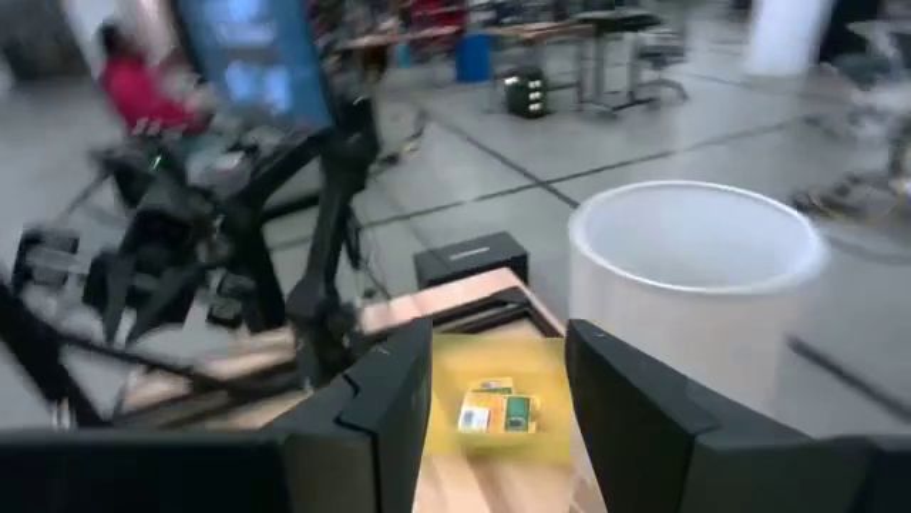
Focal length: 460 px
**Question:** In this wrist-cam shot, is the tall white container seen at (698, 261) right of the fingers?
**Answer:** yes

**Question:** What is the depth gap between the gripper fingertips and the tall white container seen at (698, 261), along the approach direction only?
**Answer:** 25.8 centimetres

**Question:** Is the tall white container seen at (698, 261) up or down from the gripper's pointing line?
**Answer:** down

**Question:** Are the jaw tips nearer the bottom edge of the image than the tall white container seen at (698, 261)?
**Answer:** yes

